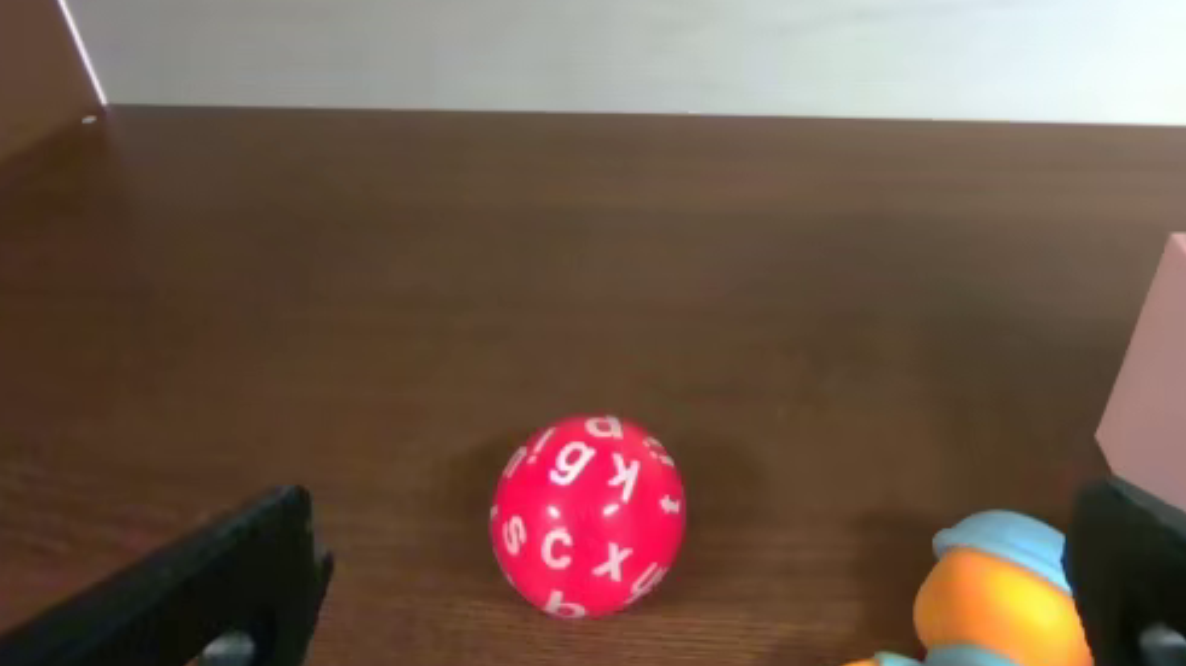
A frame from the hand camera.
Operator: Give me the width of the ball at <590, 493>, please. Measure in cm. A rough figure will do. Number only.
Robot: 6
